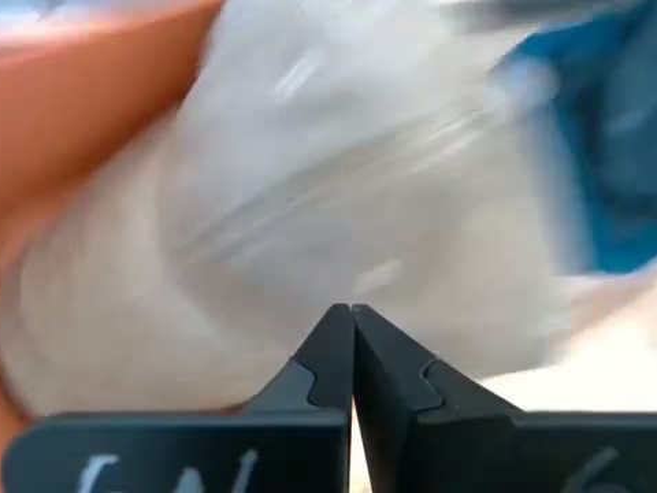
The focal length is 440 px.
Q: Please report the distance between the lens and pixel x=635, y=103. [inches]
A: 13 inches
Q: Who is nearer to the camera, pixel x=578, y=347 or pixel x=245, y=426?
A: Pixel x=245, y=426
Q: What depth would a depth sensor at the camera report for pixel x=602, y=114, in inches?
A: 14 inches
Q: Is pixel x=643, y=466 or is pixel x=604, y=128 the farther one from the camera?
A: Pixel x=604, y=128
Q: What depth does the camera see pixel x=635, y=171 at, in inches?
A: 13 inches
Q: Measure how far pixel x=635, y=171 and pixel x=635, y=103 are from each other. [inches]
A: 2 inches
